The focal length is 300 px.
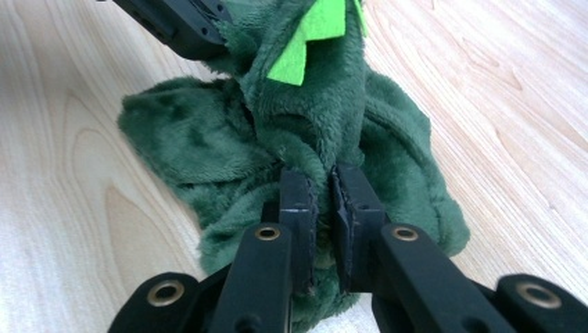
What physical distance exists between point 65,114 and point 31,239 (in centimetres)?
7.4

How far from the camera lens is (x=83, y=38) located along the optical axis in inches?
8.06

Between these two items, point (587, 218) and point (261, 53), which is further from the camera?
point (587, 218)

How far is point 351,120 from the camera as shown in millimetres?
94

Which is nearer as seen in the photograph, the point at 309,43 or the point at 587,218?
the point at 309,43

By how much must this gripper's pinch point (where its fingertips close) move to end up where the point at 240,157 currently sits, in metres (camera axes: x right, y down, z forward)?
(-0.034, -0.011, 0.034)

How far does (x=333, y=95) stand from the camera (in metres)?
0.090

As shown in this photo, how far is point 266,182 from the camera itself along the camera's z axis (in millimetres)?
145

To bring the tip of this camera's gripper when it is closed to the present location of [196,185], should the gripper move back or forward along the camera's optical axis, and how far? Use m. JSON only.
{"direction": "forward", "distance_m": 0.033}

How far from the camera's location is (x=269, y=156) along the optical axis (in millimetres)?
149

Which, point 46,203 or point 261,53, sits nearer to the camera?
point 261,53

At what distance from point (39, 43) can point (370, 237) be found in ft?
0.804

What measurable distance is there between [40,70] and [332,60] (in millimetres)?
199

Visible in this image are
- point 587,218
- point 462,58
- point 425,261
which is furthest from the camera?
point 462,58

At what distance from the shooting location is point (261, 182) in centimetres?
14.7

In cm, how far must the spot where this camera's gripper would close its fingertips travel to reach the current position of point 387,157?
2.8

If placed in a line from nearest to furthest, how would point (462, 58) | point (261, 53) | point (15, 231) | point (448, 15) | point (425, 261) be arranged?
point (425, 261) → point (261, 53) → point (15, 231) → point (462, 58) → point (448, 15)

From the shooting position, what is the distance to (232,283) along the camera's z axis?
54 mm

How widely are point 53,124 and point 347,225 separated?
18.5cm

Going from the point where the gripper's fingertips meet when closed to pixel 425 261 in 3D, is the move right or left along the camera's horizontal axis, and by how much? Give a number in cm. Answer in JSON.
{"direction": "right", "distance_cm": 1.7}

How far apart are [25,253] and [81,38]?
0.145 m

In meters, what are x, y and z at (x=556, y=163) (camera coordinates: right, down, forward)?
(0.176, -0.002, 0.200)

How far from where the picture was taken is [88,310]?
13.3 cm

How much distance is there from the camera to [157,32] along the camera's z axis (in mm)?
127

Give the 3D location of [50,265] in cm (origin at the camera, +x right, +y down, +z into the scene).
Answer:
(-11.3, 4.6, 13.9)

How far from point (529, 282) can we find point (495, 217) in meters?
0.145

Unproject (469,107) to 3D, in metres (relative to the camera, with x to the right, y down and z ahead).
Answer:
(0.125, -0.042, 0.214)
